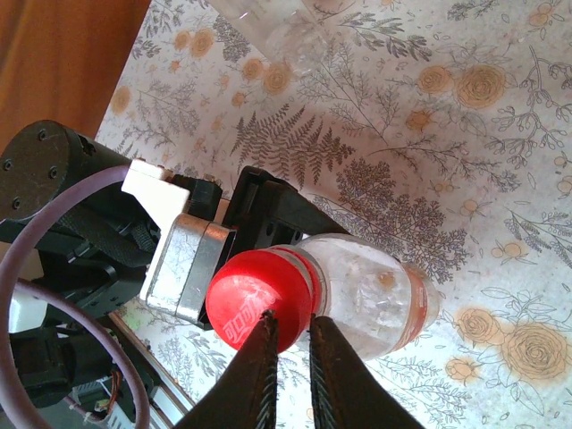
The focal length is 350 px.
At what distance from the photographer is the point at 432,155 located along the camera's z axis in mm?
314

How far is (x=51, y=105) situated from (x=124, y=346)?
1.329 ft

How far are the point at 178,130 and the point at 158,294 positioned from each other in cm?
38.3

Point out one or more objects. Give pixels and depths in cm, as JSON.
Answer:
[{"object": "red-orange label", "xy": [417, 307], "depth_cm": 18.5}]

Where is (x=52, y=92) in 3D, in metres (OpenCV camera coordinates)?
(-0.379, -0.202, 0.555)

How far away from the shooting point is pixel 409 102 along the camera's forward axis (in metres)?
0.329

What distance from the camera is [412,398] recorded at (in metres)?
0.299

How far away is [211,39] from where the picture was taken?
46.7cm

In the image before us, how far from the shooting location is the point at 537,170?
0.899 ft

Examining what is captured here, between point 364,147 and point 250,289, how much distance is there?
0.278 metres

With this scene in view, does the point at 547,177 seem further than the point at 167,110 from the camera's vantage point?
No

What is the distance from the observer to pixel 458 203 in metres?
0.299

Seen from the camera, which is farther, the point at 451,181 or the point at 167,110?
the point at 167,110

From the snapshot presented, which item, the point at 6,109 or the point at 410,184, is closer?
the point at 410,184

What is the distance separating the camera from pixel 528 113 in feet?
0.922

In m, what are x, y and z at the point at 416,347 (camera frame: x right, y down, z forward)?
(0.113, 0.113, 0.302)

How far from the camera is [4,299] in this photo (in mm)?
126

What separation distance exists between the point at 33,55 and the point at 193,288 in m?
0.576
